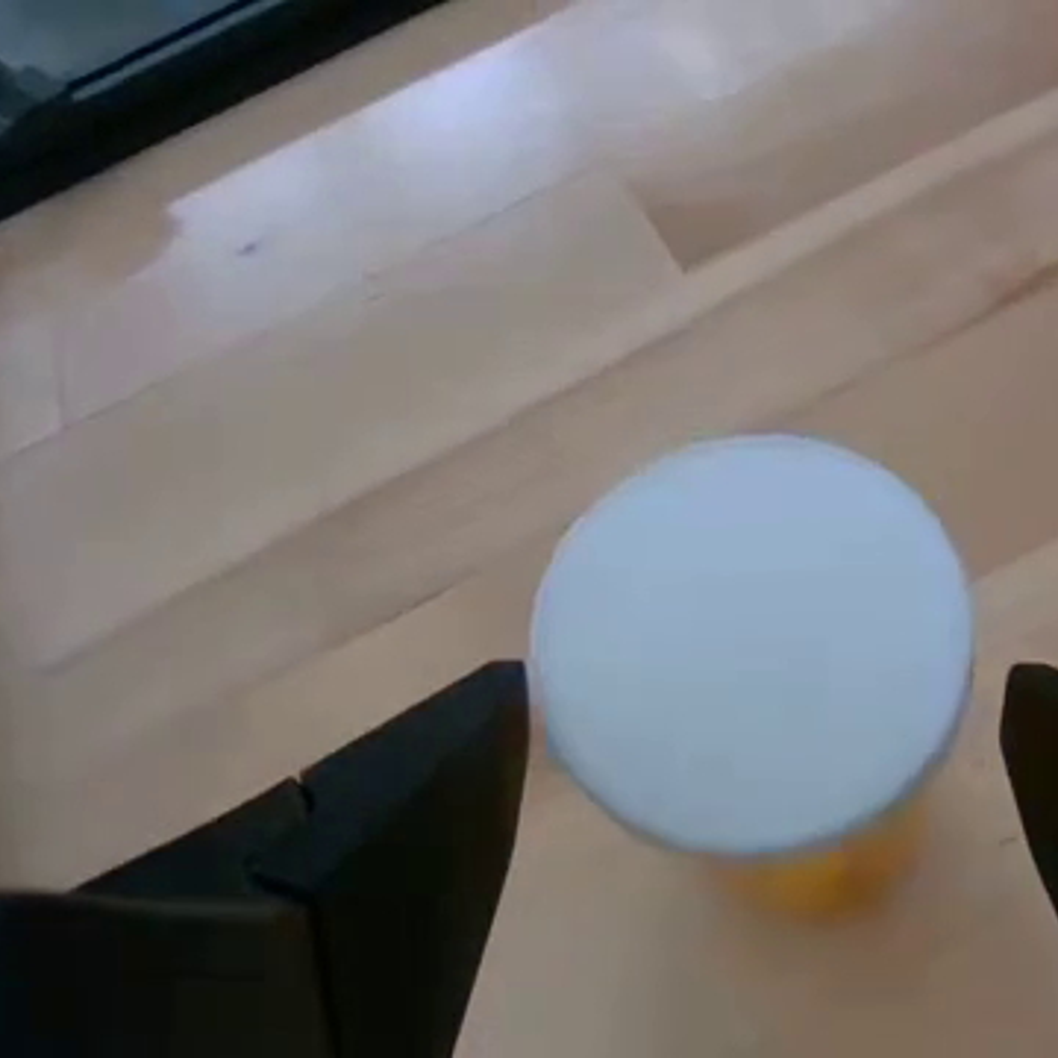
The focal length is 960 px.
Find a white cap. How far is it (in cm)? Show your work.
Position in the image: (753, 612)
Edges: (750, 439), (750, 853)
Size in pixels = 853 − 439 = 414 px
Real size ≈ 4.2 cm
Distance from the camera = focal length × real size ÷ size in pixels = 960 × 4.2 ÷ 414 = 9.7 cm
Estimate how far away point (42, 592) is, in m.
0.204
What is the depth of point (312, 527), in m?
0.195
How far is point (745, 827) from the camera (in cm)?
8.4
